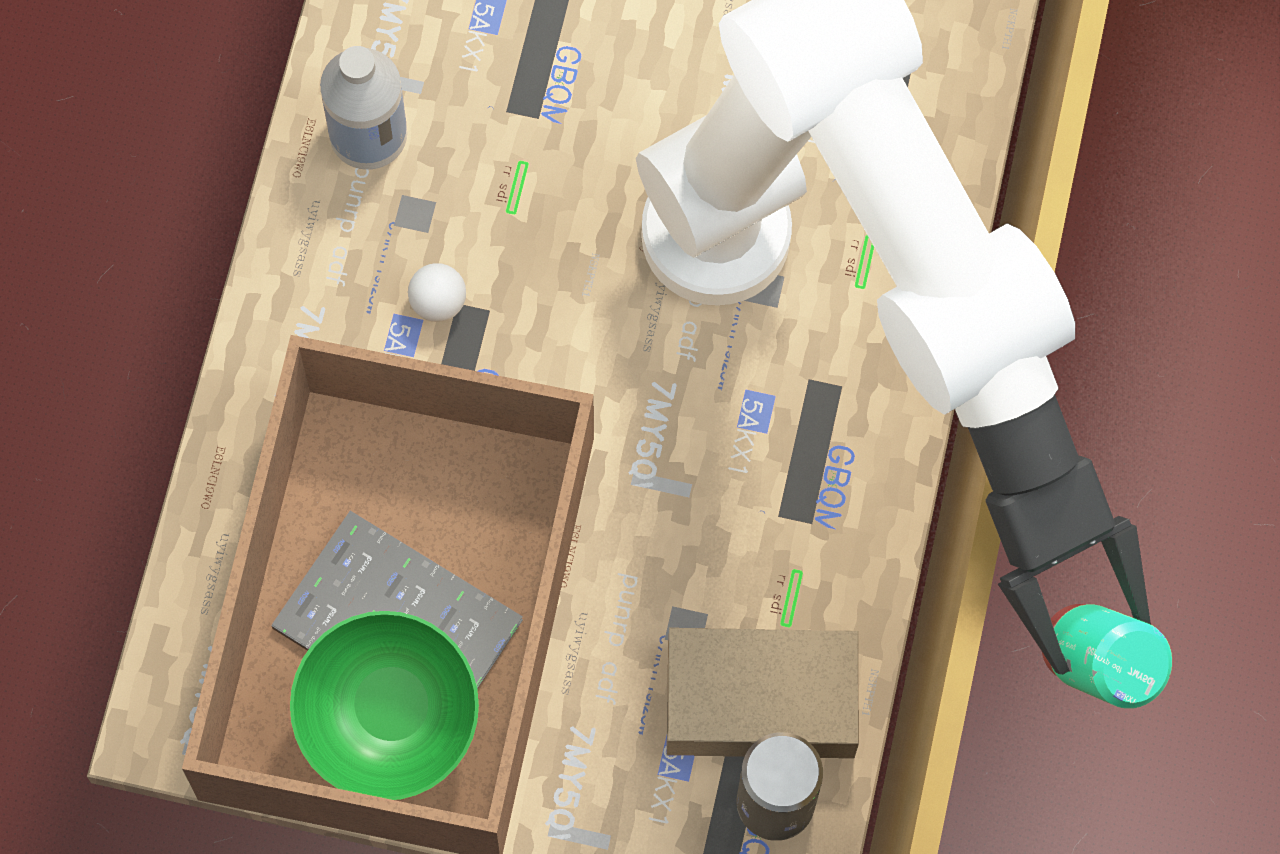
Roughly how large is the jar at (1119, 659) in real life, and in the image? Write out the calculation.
Real size ≈ 9.2 cm
Opposite edges: (1056, 634), (1168, 679)
Apparent size = √((1168 − 1056)² + (679 − 634)²) = 121 px
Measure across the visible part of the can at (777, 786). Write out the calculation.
Real size ≈ 6.4 cm
Opposite edges: (740, 780), (818, 793)
Apparent size = √((818 − 740)² + (793 − 780)²) = 79 px
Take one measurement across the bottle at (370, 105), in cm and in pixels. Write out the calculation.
Real size ≈ 6.8 cm
Opposite edges: (325, 113), (403, 100)
Apparent size = √((403 − 325)² + (113 − 100)²) = 79 px
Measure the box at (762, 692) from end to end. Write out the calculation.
Real size ≈ 15.9 cm
Opposite edges: (667, 691), (858, 694)
Apparent size = √((858 − 667)² + (694 − 691)²) = 191 px
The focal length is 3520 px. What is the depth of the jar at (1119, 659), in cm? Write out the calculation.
Depth = focal length × real size / apparent size = 3520 × 9.2 / 121 = 267.6 cm
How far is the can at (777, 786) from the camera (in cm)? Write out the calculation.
Depth = focal length × real size / apparent size = 3520 × 6.4 / 79 = 285.2 cm
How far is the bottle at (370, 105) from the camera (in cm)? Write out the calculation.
Depth = focal length × real size / apparent size = 3520 × 6.8 / 79 = 303.0 cm
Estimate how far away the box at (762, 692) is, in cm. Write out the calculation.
Depth = focal length × real size / apparent size = 3520 × 15.9 / 191 = 293.0 cm
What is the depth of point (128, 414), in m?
3.73
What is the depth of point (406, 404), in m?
3.04
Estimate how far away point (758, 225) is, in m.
3.05
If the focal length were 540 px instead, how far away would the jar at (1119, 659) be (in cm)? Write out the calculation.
Depth = focal length × real size / apparent size = 540 × 9.2 / 121 = 41.1 cm
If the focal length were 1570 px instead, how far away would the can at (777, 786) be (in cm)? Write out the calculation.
Depth = focal length × real size / apparent size = 1570 × 6.4 / 79 = 127.2 cm
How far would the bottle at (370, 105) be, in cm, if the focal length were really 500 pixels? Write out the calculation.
Depth = focal length × real size / apparent size = 500 × 6.8 / 79 = 43.0 cm
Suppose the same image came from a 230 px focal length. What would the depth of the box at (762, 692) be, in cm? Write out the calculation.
Depth = focal length × real size / apparent size = 230 × 15.9 / 191 = 19.1 cm
